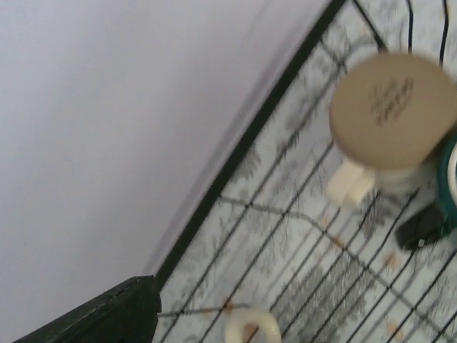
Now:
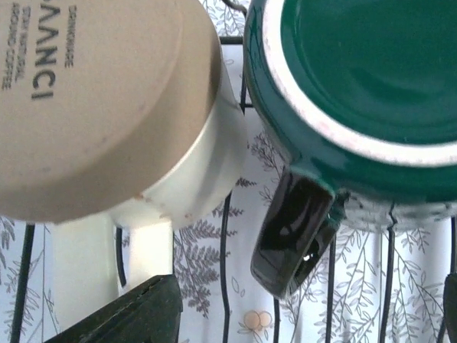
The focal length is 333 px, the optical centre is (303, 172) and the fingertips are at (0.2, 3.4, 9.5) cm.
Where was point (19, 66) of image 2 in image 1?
[379, 107]
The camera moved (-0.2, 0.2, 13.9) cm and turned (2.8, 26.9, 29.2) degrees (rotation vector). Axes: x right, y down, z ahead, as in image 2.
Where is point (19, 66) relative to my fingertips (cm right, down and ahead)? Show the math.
Match in image 1: (379, 107)
Lens distortion: small
Corrected for the turn = (379, 107) rotated by (-2.8, -26.9, -29.2) degrees = (188, 133)
Parallax in x = 188 - 19 = 169 px
Pixels from centre = 188 - 303 = -115 px
Depth = (focal length * move right - pixels from centre * move ahead) / parallax = (333 * (-0.2) - (-115) * 13.9) / 169 = (-66.6 - (-1598.5)) / 169 = 1531.9 / 169 = 9.1 cm
Right of the camera ≈ -7.9 cm
Down from the camera ≈ -2.9 cm
Offset = (right, down, depth) - fingertips = (-7.9, -2.9, 9.1) - (0.2, 3.4, 9.5) = (-8.1, -6.3, -0.4) cm
If I closed now, would that point be between the fingertips? no
